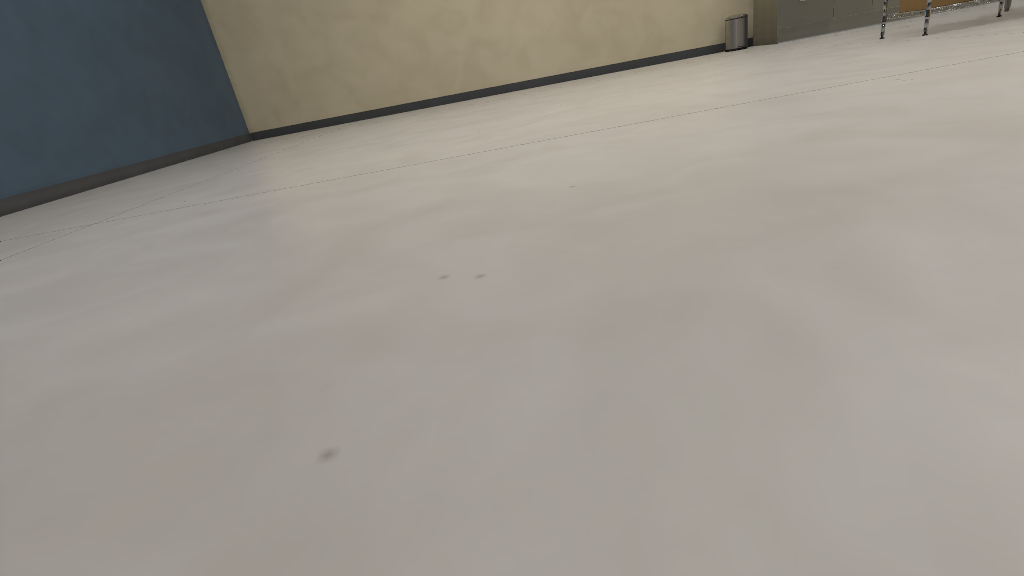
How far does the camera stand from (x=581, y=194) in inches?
47.22

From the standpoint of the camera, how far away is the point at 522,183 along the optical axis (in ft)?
4.665

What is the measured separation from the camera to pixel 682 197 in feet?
3.402

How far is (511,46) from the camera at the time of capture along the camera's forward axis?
621.0 centimetres

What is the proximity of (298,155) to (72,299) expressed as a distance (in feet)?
8.346

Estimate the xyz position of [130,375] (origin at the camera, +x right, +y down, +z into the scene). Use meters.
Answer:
(-0.539, 0.124, 0.721)

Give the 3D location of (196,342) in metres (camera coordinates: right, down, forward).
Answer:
(-0.488, 0.084, 0.788)

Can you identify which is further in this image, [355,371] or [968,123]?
[968,123]

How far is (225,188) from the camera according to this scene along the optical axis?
2499 millimetres

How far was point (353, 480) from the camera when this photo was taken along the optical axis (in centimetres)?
44.4

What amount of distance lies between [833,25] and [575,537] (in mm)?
7226

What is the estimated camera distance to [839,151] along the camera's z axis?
1148 millimetres

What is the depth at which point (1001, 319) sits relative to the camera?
1.612 feet

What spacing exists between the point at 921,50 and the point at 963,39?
382 millimetres

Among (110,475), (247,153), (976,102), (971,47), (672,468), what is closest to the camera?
(672,468)

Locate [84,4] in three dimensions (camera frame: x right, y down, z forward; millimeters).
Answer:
(-3488, -2313, 4162)

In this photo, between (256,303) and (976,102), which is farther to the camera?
(976,102)

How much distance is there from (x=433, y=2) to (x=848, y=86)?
525.5 centimetres

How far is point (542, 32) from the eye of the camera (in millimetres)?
6162

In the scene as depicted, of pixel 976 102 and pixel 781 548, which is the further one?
pixel 976 102

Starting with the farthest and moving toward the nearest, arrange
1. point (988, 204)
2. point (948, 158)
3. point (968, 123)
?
point (968, 123) > point (948, 158) > point (988, 204)

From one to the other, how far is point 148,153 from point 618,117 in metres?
4.410

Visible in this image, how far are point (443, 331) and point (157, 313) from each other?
63.0 cm
